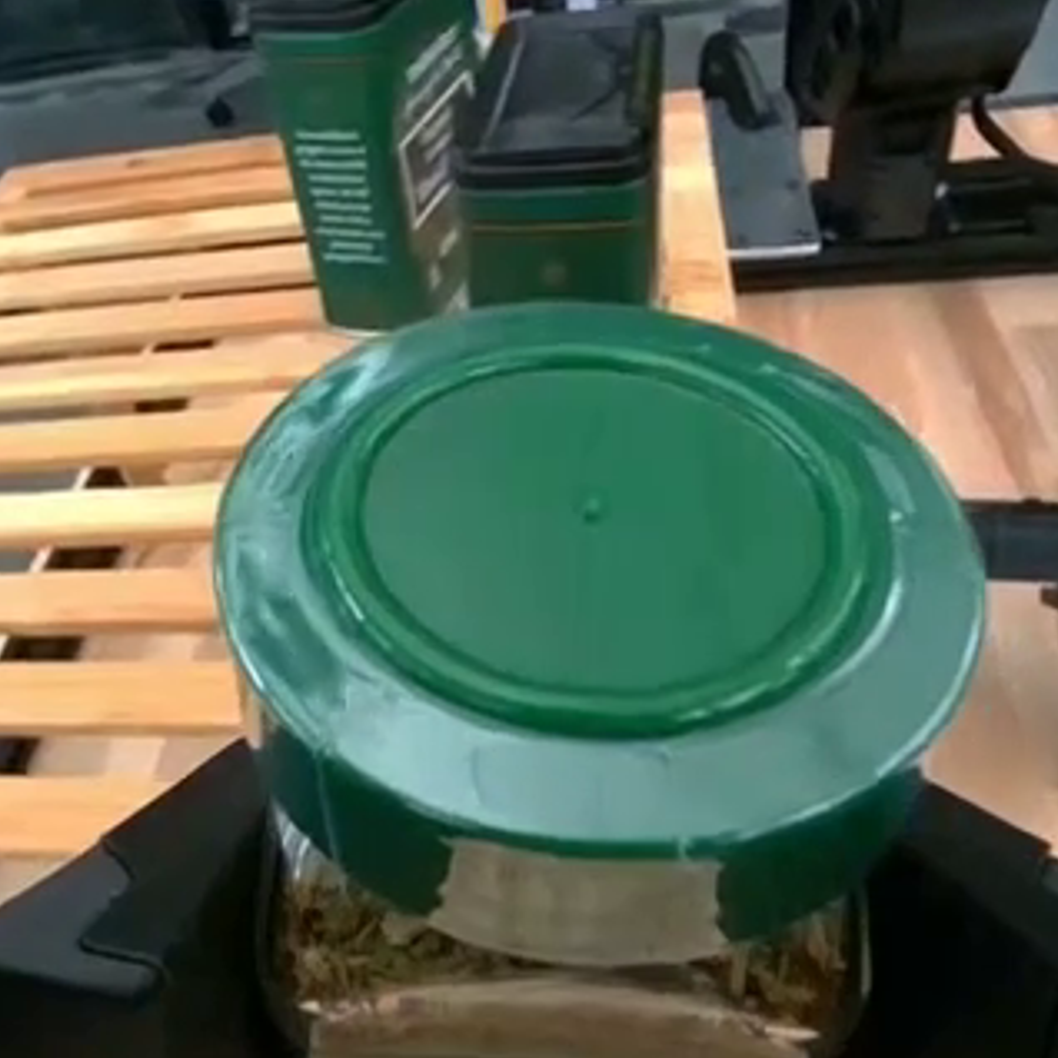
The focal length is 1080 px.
<question>What does the green-capped jar at (603, 567) measure across?</question>
<answer>0.045 m.</answer>
<question>distance from camera to the green-capped jar at (603, 567)?</question>
<answer>0.064 m.</answer>
